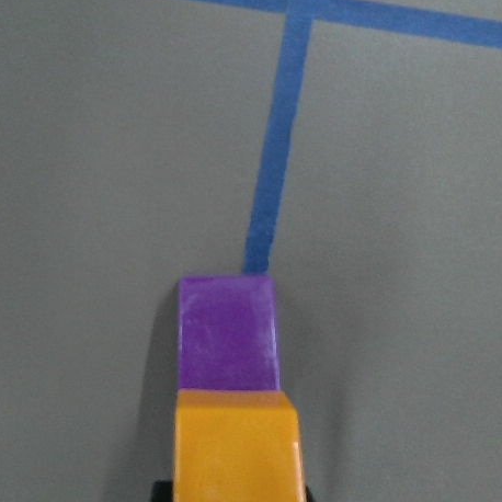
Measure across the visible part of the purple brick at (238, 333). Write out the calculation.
Actual size ≈ 3.2 cm
Edges: (179, 333), (276, 333)
Apparent size = 276 − 179 = 97 px
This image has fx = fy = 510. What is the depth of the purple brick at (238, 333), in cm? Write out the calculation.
Depth = focal length × actual size / apparent size = 510 × 3.2 / 97 = 16.8 cm
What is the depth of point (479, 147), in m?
0.185
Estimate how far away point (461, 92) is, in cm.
18.5
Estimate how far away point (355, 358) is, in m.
0.185
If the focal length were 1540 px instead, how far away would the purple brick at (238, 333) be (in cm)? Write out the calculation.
Depth = focal length × actual size / apparent size = 1540 × 3.2 / 97 = 50.8 cm
